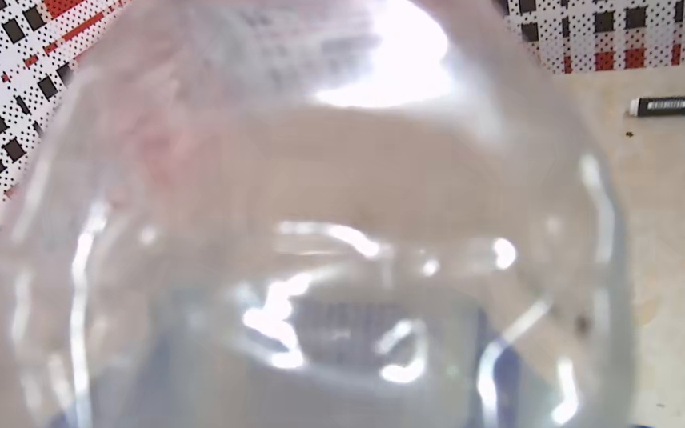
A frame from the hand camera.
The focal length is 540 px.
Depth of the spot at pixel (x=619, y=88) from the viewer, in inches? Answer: Around 23 inches.
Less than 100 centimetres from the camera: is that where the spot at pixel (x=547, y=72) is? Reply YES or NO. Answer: YES.
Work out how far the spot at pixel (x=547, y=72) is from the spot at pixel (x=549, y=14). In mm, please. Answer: Around 60 millimetres.
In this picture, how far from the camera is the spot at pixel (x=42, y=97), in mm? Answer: Around 673 millimetres.
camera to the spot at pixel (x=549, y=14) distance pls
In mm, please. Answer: Around 677 millimetres.
